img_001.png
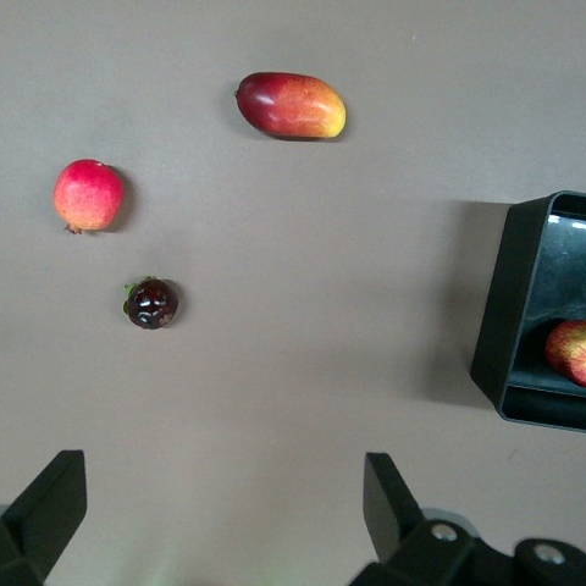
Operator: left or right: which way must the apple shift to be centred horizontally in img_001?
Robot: Left
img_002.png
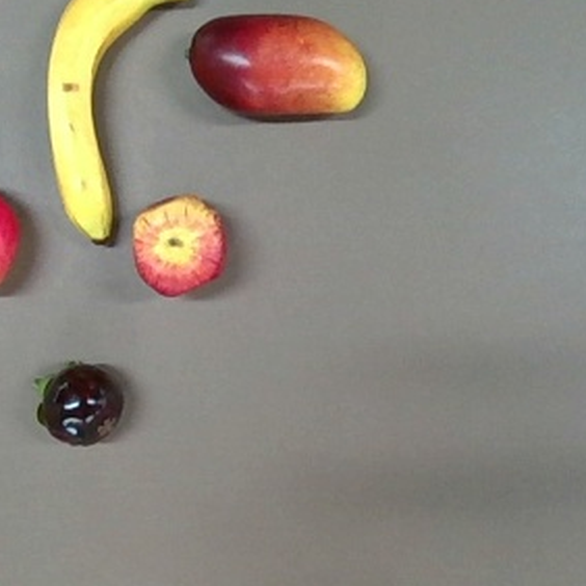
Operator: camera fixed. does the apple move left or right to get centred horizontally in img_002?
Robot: Right
